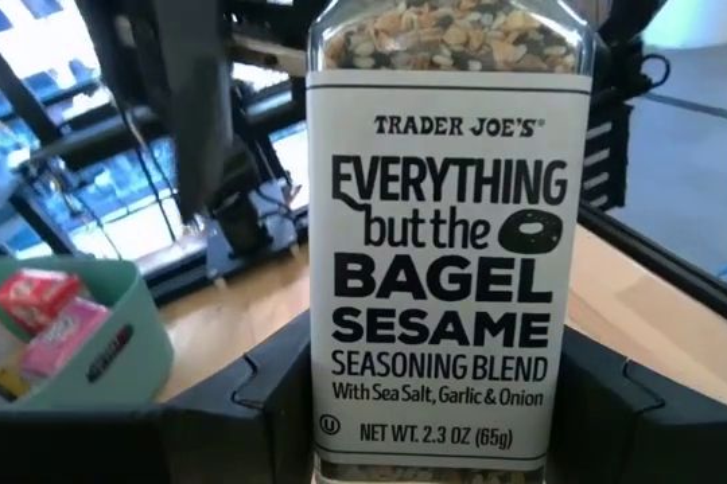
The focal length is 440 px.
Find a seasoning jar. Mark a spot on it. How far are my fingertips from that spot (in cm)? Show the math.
Where the fingertips would meet: pixel (418, 322), depth ≈ 11.0 cm
Seasoning jar: pixel (450, 79), depth ≈ 6.5 cm
Forward = object depth − fingertip depth = 6.5 − 11.0 = -4.5 cm
Right of the fingertips ≈ 0.1 cm
Down from the fingertips ≈ -4.4 cm
Total distance = √(forward² + right² + down²) = √((-4.5)² + 0.1² + (-4.4)²) = 6.3 cm
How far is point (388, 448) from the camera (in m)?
0.077
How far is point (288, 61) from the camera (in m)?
0.168
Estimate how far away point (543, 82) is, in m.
0.064
